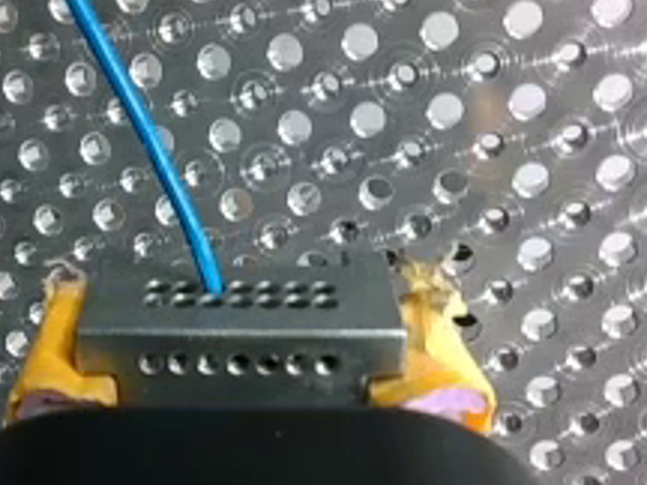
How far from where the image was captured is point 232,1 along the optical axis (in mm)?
236

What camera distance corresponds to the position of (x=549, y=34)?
0.226 metres

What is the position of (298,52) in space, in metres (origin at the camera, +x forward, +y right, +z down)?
(0.238, -0.007, -0.050)

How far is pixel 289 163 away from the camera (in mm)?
248

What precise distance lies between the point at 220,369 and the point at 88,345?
0.062 ft

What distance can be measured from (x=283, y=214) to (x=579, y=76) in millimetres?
84

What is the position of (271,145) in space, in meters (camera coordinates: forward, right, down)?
(0.247, -0.014, -0.027)

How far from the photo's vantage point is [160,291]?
13.0 cm

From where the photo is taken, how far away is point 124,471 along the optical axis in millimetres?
80

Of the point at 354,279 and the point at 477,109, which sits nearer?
the point at 354,279

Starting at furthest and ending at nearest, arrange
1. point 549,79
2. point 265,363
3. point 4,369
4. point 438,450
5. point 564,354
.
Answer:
point 4,369
point 564,354
point 549,79
point 265,363
point 438,450

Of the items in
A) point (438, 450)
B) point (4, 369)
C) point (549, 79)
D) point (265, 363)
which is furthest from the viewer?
point (4, 369)

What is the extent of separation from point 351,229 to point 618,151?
7.0cm

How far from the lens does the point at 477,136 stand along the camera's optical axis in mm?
237

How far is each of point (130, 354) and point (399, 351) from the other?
0.123 feet

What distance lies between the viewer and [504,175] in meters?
0.239

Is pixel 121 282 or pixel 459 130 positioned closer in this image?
pixel 121 282

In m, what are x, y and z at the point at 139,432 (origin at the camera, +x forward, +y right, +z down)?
(0.085, -0.018, 0.018)

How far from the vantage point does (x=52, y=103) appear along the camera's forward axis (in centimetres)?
25.4

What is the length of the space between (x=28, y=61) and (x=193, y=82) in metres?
0.049

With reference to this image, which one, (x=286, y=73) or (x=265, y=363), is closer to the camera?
(x=265, y=363)

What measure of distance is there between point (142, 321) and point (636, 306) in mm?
161

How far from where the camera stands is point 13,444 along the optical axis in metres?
0.083
